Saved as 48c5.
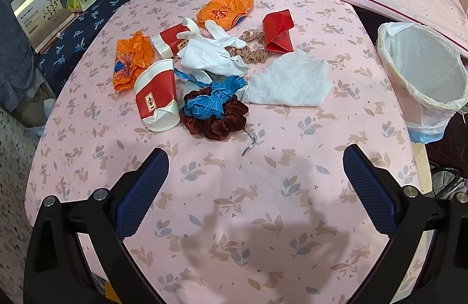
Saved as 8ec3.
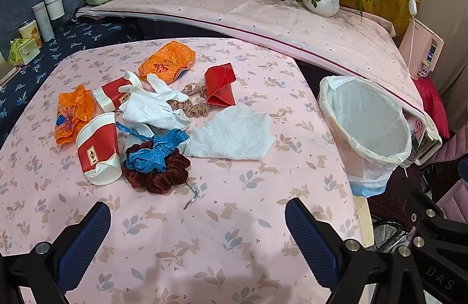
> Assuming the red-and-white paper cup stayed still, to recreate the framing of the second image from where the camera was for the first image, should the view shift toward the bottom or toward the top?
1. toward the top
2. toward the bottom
1. toward the top
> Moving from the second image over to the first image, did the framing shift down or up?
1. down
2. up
1. down
